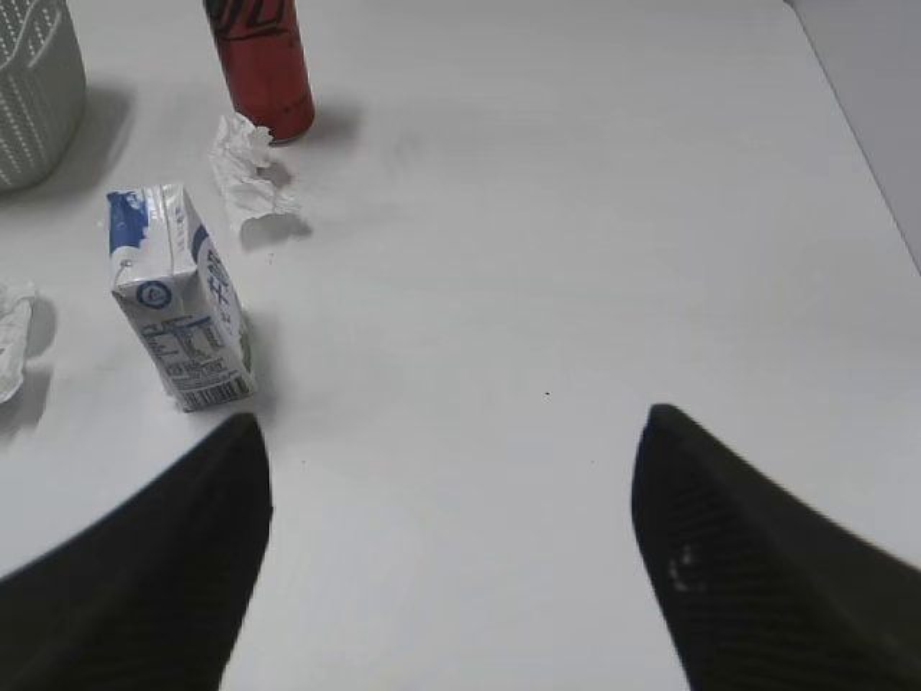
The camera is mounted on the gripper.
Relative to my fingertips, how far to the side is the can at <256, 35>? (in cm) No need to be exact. 12 cm to the left
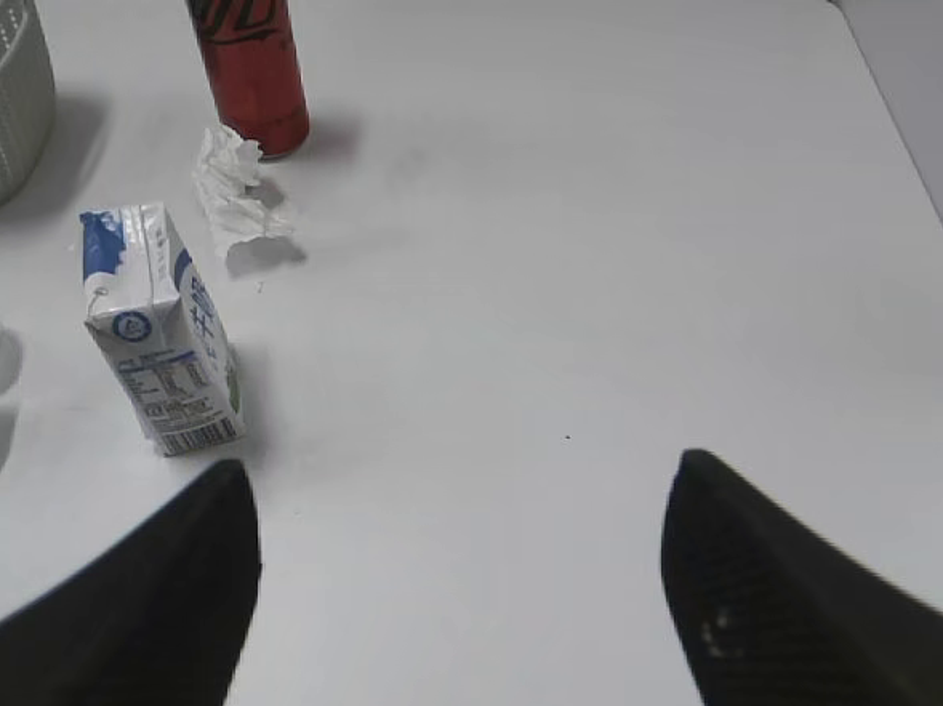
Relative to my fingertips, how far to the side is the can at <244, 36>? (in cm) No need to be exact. 12 cm to the left
